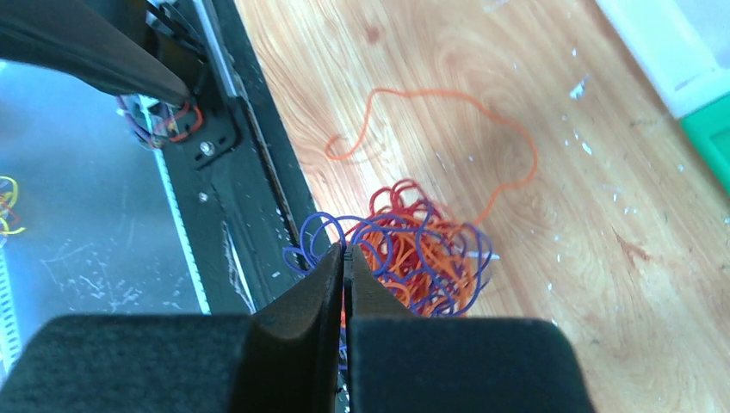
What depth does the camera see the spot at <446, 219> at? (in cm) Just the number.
29.3
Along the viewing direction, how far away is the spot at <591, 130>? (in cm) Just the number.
25.7
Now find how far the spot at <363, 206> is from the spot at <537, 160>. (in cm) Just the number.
14.2
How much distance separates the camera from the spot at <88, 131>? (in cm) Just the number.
48.3
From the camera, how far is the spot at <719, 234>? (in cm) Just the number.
22.6
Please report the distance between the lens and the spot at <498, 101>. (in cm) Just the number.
28.4
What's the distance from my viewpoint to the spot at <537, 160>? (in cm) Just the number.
27.0
